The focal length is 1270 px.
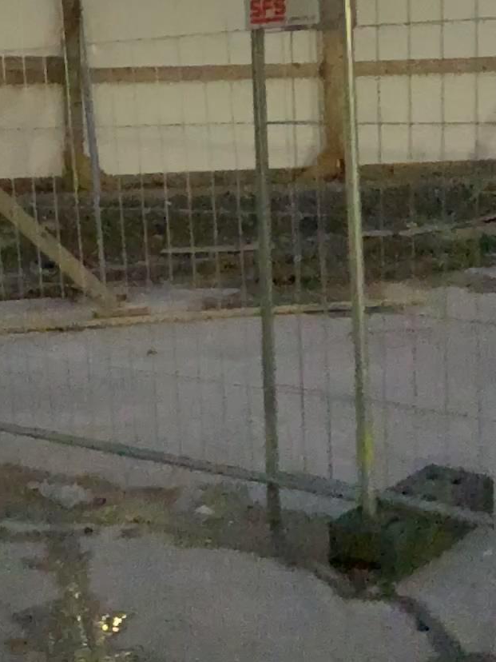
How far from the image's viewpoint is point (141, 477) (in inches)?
186

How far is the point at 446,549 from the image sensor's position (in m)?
4.10

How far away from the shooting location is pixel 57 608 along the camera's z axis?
147 inches

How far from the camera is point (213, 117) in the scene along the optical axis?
4.14 meters

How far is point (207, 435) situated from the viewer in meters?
4.46

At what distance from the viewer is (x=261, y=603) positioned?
3753 mm
